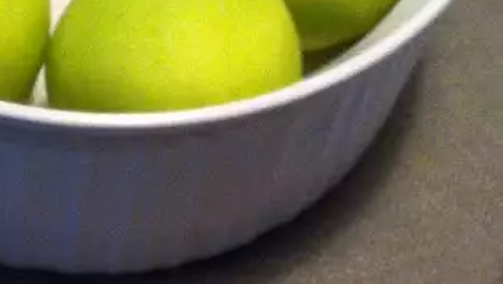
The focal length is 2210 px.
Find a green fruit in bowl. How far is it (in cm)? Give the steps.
Pixel: (173, 32)
Endpoints: (48, 52), (289, 13)
Span in pixels = √((289 - 48)² + (52 - 13)²) = 244 px
True span ≈ 6.9 cm
Distance = focal length × true span / span in pixels = 2210 × 6.9 / 244 = 62.5 cm
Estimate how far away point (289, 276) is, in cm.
69.7
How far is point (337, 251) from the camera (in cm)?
70.3
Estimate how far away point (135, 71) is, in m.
0.621
